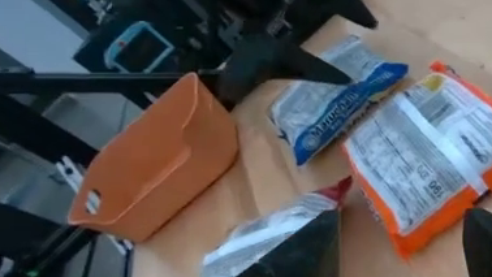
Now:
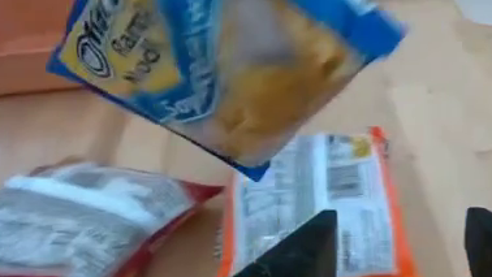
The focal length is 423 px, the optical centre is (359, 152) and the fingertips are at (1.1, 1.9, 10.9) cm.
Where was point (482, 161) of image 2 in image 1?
out of view
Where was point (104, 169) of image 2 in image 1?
[257, 218]
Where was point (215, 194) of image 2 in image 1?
[348, 186]
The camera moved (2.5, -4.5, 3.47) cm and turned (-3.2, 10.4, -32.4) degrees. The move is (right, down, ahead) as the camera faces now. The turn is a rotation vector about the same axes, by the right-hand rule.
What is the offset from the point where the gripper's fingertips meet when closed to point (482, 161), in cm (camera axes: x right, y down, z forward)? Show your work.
Match in image 1: out of view, so can't triangulate
Depth ≈ 31.3 cm
Right of the camera = (x - centre x) · depth / focal length = (482 - 359) · 31.3 / 423 = 9.1 cm
Down from the camera = (y - centre y) · depth / focal length = (161 - 152) · 31.3 / 423 = 0.7 cm
From the fingertips = (right, down, depth) - fingertips = (9.1, 0.7, 31.3) - (1.1, 1.9, 10.9) = (8.0, -1.2, 20.4) cm
Between the fingers? no
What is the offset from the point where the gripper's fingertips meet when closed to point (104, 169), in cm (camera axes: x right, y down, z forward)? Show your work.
Match in image 1: (257, 218)
Lens distortion: small
With the camera's turn undone = (257, 218) rotated by (3.2, -10.4, 32.4) degrees = (161, 108)
Shift in y = 108 - 169 = -61 px
Pixels from centre = 108 - 152 = -44 px
Depth = (focal length · move down - pixels from centre · move ahead) / shift = (423 · (-4.5) - (-44) · 3.47) / (-61) = (-1903.5 - (-152.68)) / (-61) = -1750.82 / (-61) = 28.7 cm
Right of the camera = (x - centre x) · depth / focal length = (104 - 359) · 28.7 / 423 = -17.3 cm
Down from the camera = (y - centre y) · depth / focal length = (169 - 152) · 28.7 / 423 = 1.2 cm
From the fingertips = (right, down, depth) - fingertips = (-17.3, 1.2, 28.7) - (1.1, 1.9, 10.9) = (-18.4, -0.7, 17.8) cm
Between the fingers? no
